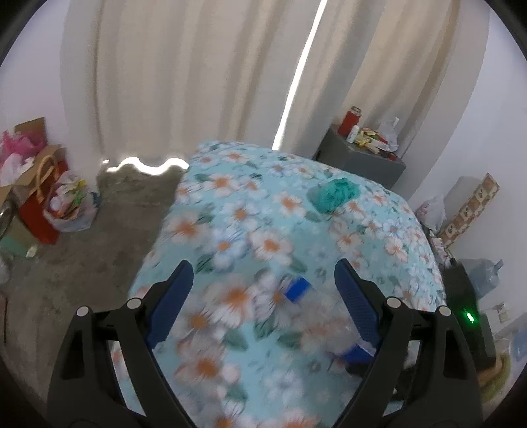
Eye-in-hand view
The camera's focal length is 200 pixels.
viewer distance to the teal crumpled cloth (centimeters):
36
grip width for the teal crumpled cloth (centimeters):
5
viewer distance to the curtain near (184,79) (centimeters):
85
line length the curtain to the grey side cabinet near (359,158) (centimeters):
103
